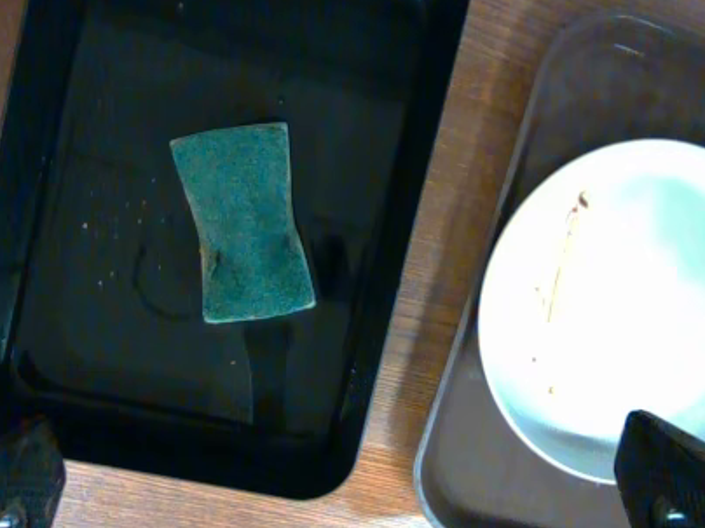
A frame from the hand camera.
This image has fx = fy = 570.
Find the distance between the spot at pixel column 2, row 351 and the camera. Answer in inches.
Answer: Around 11.1 in
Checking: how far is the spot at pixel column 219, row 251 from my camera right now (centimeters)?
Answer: Around 26.8 cm
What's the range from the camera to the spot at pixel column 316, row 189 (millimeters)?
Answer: Around 297 mm
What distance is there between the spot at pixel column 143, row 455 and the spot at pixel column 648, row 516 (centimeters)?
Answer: Around 24.5 cm
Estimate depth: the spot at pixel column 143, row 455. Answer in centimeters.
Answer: Around 27.7 cm
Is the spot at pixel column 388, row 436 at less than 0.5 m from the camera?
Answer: Yes
